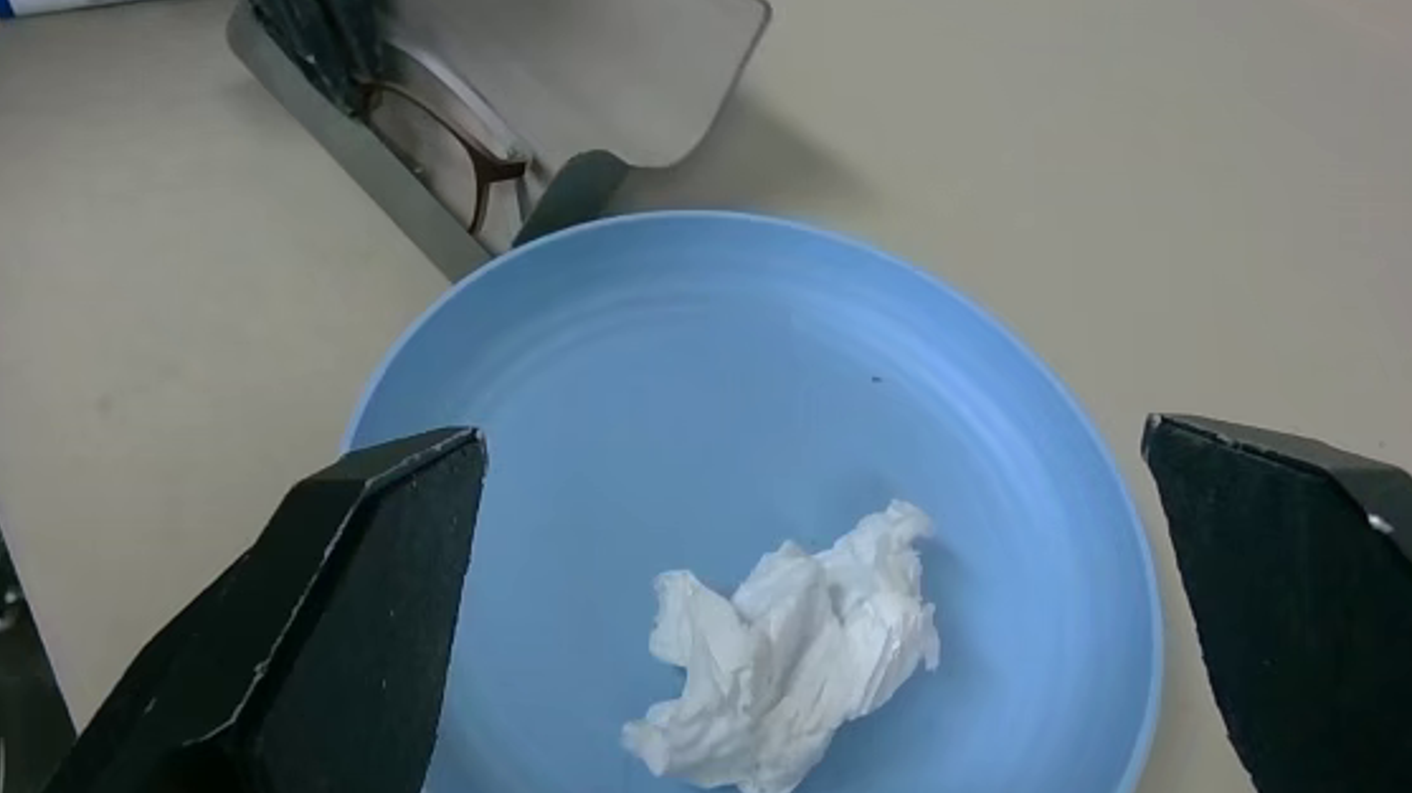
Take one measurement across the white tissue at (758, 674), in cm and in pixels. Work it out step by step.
Actual size ~ 6.0 cm
Edge pixels: (651, 708), (931, 620)
Apparent size = sqrt((931 - 651)**2 + (708 - 620)**2) = 294 px
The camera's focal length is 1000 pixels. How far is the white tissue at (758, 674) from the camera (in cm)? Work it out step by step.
Depth = focal length * actual size / apparent size = 1000 * 6.0 / 294 = 20.4 cm
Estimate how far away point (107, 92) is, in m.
0.340
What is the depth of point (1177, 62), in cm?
44.0
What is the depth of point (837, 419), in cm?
27.5
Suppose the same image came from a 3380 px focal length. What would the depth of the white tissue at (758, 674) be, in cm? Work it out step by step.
Depth = focal length * actual size / apparent size = 3380 * 6.0 / 294 = 69.0 cm
